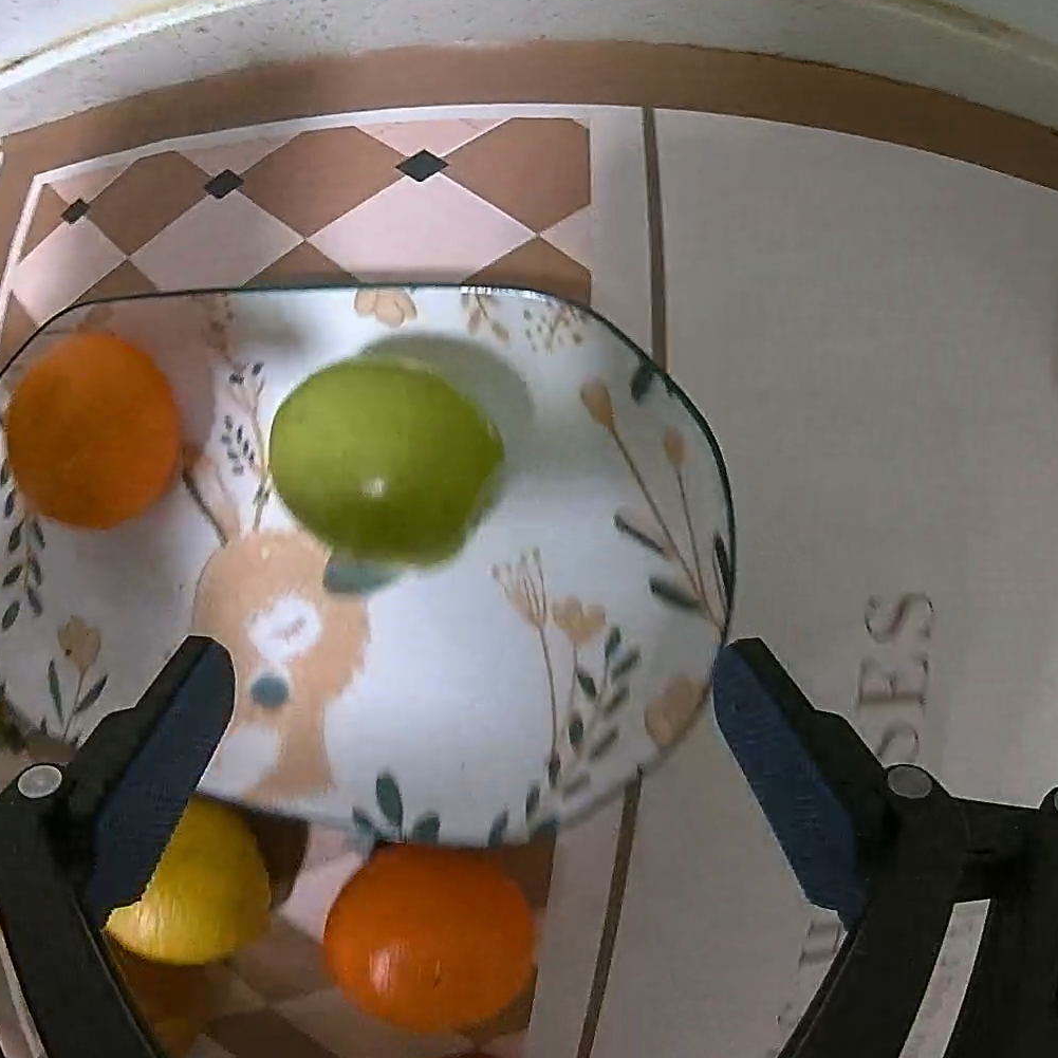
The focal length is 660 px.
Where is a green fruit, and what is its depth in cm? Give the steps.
Position in the image: (384, 460)
Edges: (294, 390), (470, 529)
Size in pixels = √((470 - 294)² + (529 - 390)²) = 224 px
Physical size ≈ 5.4 cm
Depth = focal length · physical size / size in pixels = 660 · 5.4 / 224 = 15.9 cm
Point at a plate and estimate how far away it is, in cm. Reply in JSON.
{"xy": [472, 699], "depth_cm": 18.2}
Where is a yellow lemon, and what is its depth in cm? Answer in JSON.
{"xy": [202, 904], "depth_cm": 14.5}
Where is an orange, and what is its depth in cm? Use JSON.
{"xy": [431, 932], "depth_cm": 14.0}
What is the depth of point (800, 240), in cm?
19.4
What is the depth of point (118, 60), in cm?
21.6
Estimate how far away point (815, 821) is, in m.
0.07
